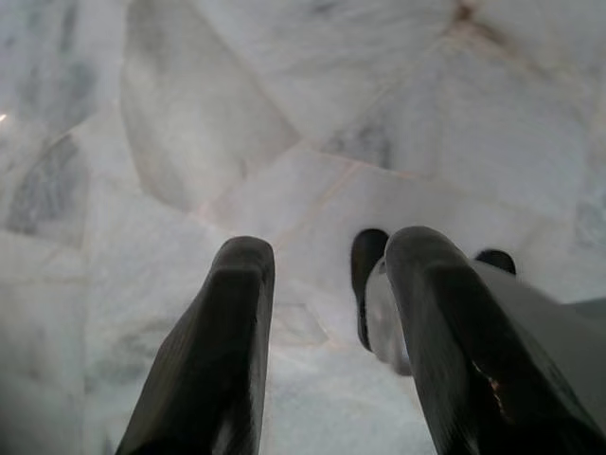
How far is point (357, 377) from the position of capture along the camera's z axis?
0.631m

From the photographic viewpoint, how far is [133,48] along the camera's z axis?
632mm

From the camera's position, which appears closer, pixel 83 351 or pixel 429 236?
pixel 429 236

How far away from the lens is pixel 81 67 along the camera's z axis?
0.645 metres

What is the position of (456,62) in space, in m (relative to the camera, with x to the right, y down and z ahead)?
(0.232, -0.254, 0.589)

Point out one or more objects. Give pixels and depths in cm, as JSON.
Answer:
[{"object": "pale marble floor", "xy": [285, 114], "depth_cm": 61.5}]

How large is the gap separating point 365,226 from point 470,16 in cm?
36.0

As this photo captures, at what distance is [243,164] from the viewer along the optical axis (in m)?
0.626

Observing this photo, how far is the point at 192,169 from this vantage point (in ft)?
2.090

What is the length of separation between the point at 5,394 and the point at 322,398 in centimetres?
65.7

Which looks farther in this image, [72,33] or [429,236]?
[72,33]

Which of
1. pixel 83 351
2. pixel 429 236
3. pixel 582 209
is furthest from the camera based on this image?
pixel 83 351

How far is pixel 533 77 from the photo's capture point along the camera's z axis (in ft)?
1.914

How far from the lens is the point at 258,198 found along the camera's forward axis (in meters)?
0.626

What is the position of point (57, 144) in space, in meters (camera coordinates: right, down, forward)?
(-0.436, -0.143, 0.663)

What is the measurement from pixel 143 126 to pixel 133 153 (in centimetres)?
4.8

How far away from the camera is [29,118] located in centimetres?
66.3

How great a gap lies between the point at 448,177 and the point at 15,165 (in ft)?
2.438
